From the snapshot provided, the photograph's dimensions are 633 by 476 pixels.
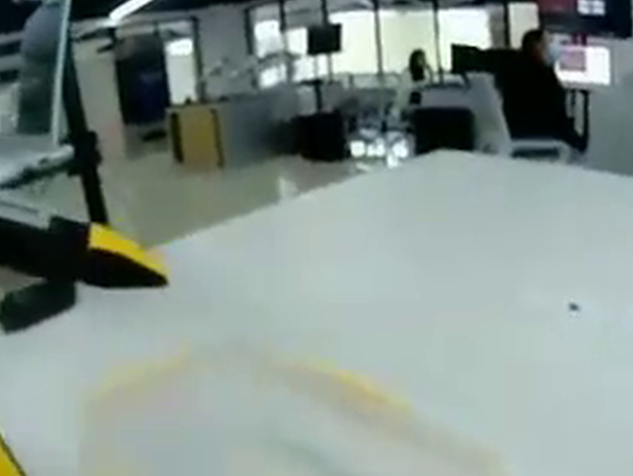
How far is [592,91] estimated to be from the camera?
9.284 feet

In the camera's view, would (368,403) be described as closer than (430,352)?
Yes

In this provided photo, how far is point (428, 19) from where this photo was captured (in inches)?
192.76

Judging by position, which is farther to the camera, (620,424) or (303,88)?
(303,88)

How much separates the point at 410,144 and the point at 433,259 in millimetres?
4226

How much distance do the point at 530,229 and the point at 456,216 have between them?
0.362ft

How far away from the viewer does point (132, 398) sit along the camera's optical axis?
32.8 cm

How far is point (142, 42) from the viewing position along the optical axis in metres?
5.129

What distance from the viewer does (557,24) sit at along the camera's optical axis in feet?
9.066

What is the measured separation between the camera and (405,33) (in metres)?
5.006

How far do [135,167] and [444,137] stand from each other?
346.3 centimetres

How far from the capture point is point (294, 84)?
4.972 meters

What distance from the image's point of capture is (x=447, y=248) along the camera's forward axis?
55.0cm

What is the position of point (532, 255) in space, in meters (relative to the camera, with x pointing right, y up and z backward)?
(0.240, -0.016, -0.509)

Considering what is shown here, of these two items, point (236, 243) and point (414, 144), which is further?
point (414, 144)

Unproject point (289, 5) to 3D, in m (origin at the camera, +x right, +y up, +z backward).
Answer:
(-0.302, 2.744, -5.316)

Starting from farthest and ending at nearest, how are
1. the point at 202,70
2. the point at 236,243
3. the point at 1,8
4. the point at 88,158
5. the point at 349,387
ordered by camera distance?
1. the point at 202,70
2. the point at 1,8
3. the point at 88,158
4. the point at 236,243
5. the point at 349,387

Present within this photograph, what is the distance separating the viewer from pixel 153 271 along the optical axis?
9.60 inches

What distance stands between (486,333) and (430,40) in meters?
5.213

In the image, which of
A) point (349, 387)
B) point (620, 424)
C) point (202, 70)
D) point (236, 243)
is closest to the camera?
point (620, 424)

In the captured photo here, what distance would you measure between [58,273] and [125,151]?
5.619 metres

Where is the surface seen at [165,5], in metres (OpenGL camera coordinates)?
(-1.753, 2.760, -5.119)

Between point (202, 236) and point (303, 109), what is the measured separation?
459.2 centimetres
